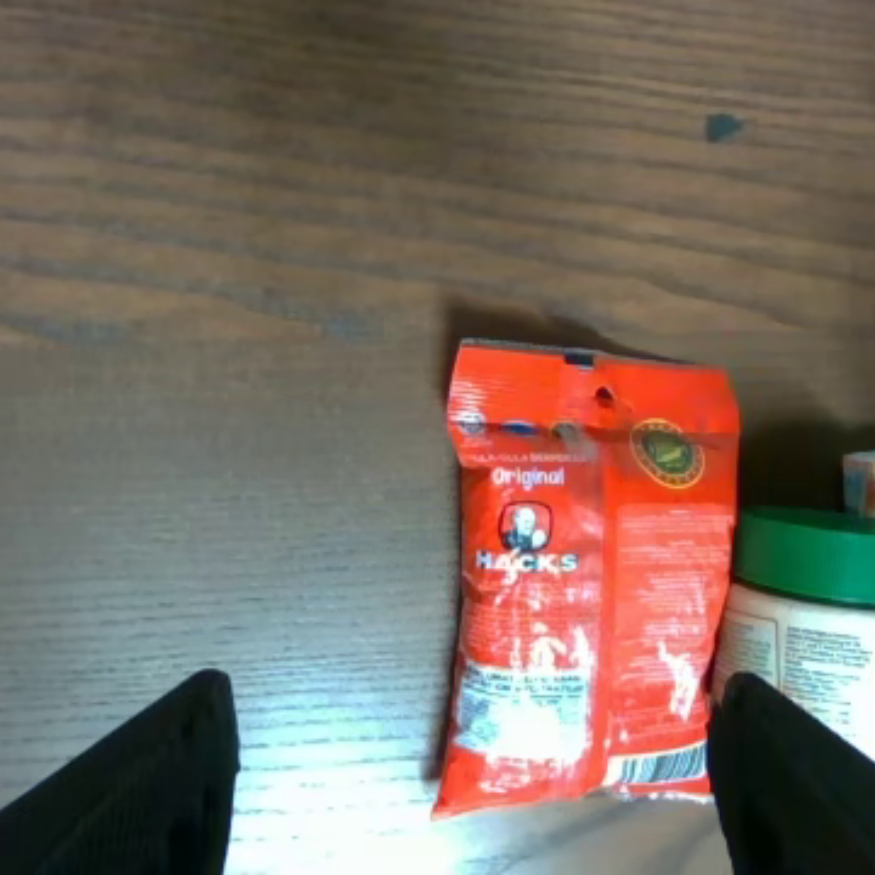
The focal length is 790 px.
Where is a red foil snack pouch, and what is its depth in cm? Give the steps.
Pixel: (594, 436)
Endpoints: (581, 795), (595, 353)
Size in the image = sqrt((595 - 581)**2 + (795 - 353)**2) = 442 px
Real size ~ 15.3 cm
Distance from the camera = focal length * real size / size in the image = 790 * 15.3 / 442 = 27.3 cm
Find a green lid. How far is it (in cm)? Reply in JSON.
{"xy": [832, 557], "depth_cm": 25.3}
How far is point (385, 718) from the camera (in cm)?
28.1
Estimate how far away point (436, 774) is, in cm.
28.7
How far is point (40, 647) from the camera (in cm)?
25.3
